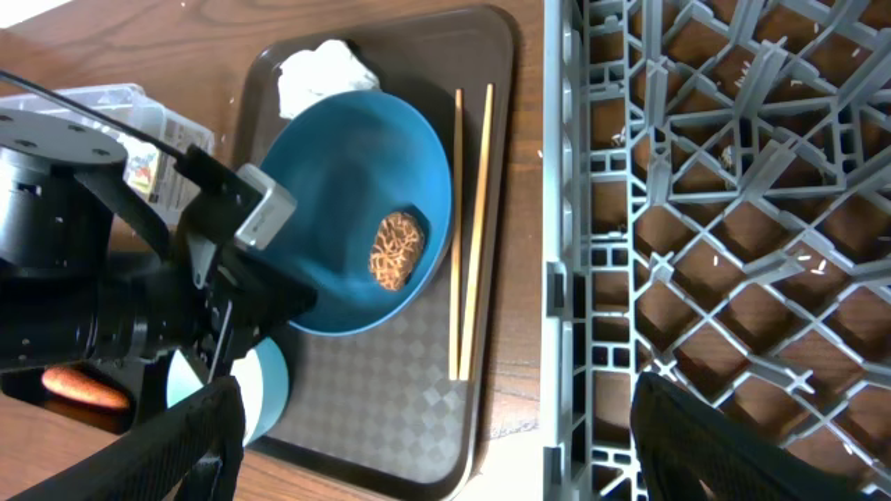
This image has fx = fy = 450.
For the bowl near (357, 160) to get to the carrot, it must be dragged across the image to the left.
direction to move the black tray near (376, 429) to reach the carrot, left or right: left
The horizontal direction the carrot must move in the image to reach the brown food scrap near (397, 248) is right.
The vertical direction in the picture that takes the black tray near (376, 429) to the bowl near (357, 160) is up.
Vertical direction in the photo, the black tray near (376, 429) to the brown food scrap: up.
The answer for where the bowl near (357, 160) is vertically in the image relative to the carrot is up.
